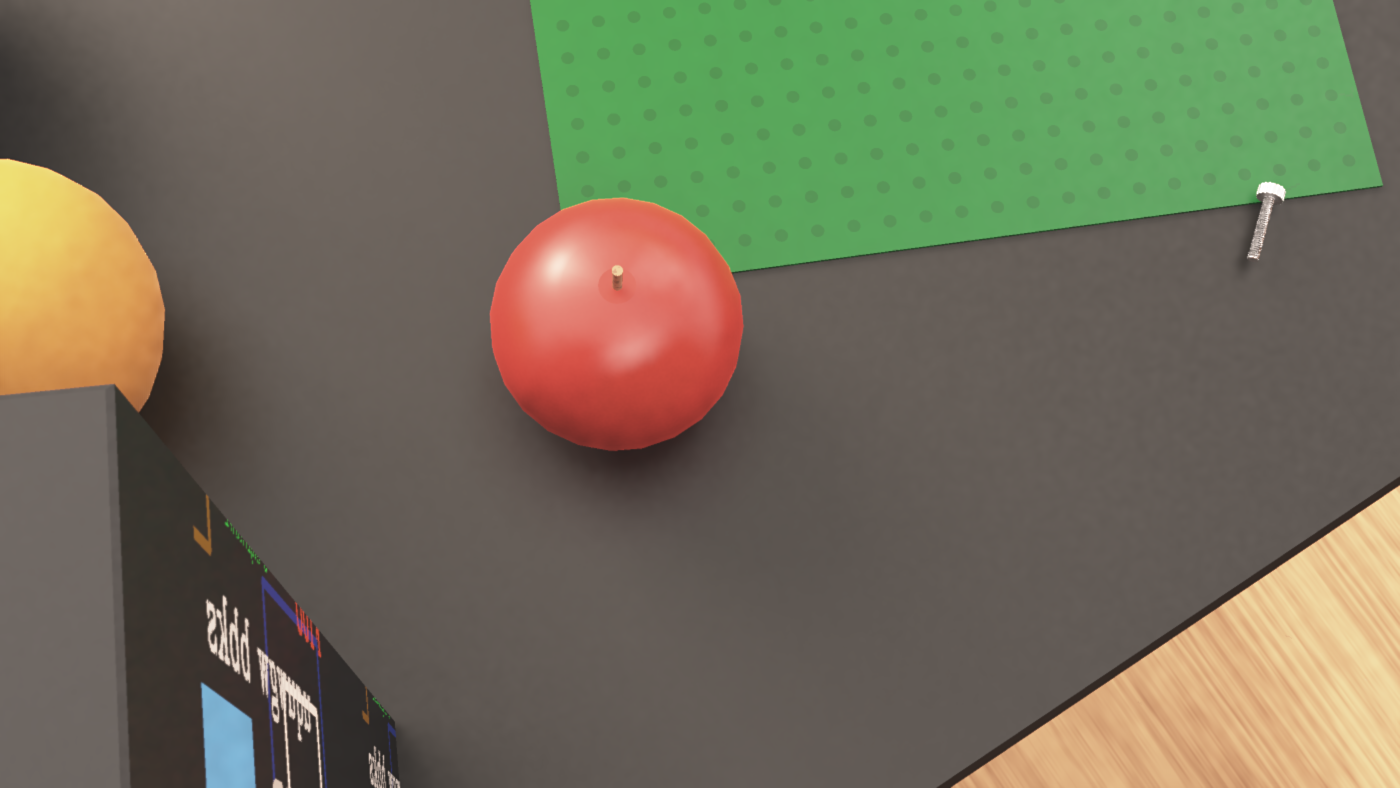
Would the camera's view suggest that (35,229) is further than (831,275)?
No

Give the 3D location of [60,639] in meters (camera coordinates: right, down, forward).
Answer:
(-0.065, 0.025, 0.201)

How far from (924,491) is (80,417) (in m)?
0.32

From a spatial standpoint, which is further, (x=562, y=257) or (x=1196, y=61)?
(x=1196, y=61)

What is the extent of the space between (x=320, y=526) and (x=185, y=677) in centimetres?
26.5

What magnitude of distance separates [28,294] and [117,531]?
25.0cm

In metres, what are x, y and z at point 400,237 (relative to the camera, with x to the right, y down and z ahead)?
(-0.078, -0.041, 0.517)

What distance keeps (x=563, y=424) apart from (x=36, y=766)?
10.77 inches

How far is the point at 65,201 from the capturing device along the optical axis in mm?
453

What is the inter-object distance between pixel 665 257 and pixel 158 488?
24.2 centimetres

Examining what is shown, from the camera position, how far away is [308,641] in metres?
0.34

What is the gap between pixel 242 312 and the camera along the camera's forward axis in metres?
0.51

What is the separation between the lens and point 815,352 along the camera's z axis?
0.51 meters

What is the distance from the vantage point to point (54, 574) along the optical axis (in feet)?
0.67

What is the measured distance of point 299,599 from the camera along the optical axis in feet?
1.60

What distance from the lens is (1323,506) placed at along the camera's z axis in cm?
50.7

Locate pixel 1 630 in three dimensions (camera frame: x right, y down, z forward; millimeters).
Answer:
(-71, 24, 201)

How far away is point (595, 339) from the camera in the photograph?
45.3 cm

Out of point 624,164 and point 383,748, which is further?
point 624,164

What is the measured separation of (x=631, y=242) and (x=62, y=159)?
0.17 metres

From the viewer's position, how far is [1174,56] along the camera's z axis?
0.54 meters
